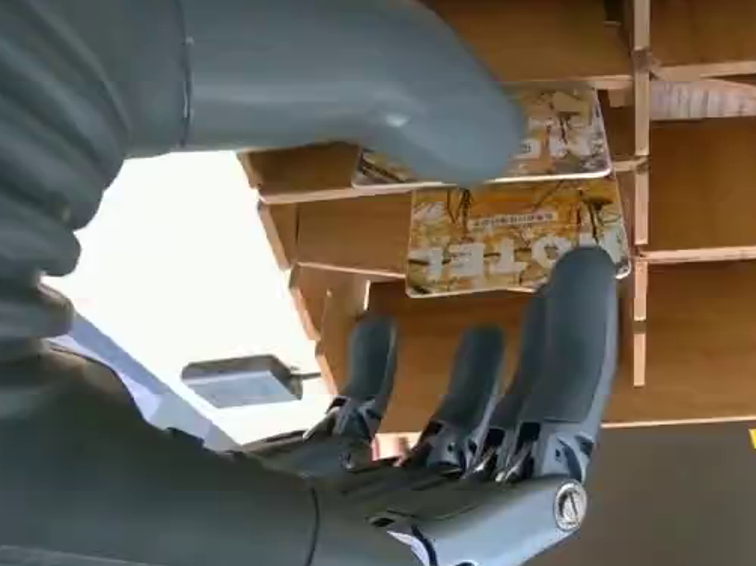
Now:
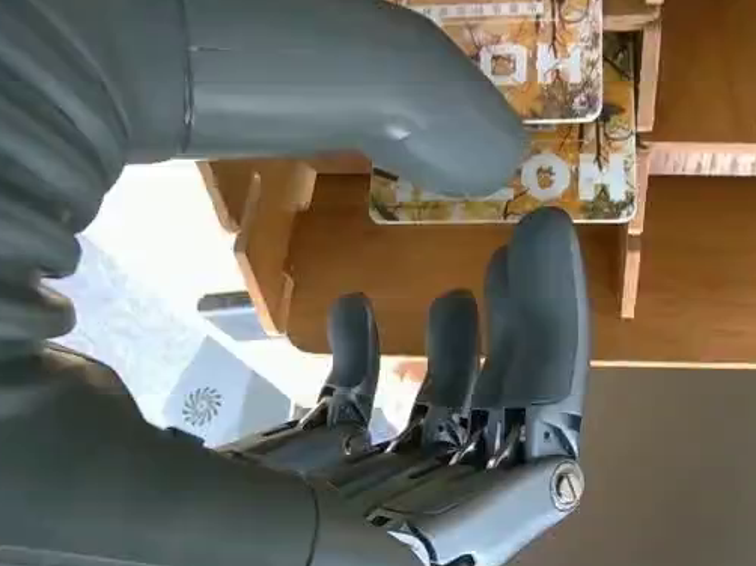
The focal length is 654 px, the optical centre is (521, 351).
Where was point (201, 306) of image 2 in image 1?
[185, 374]
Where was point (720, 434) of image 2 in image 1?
[698, 476]
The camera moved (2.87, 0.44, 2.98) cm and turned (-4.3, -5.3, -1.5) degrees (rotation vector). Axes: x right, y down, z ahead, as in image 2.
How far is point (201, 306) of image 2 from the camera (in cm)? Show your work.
Same point in image 1: (185, 374)
Lens distortion: small
Corrected for the turn = (185, 374) rotated by (4.3, 5.3, 1.5) degrees = (258, 317)
Parallax in x = 258 - 201 = 57 px
Pixels from centre = 258 - 521 = -263 px
Depth = (focal length * move right - pixels from centre * move ahead) / parallax = (654 * 2.87 - (-263) * 2.98) / 57 = (1876.98 - (-783.74)) / 57 = 2660.72 / 57 = 46.7 cm
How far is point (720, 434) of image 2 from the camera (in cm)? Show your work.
Same point in image 1: (698, 476)
Lens distortion: small
Corrected for the turn = (698, 476) rotated by (4.3, 5.3, 1.5) degrees = (759, 434)
Parallax in x = 759 - 720 = 39 px
Pixels from centre = 759 - 521 = 238 px
Depth = (focal length * move right - pixels from centre * move ahead) / parallax = (654 * 2.87 - 238 * 2.98) / 39 = (1876.98 - 709.24) / 39 = 1167.74 / 39 = 29.9 cm
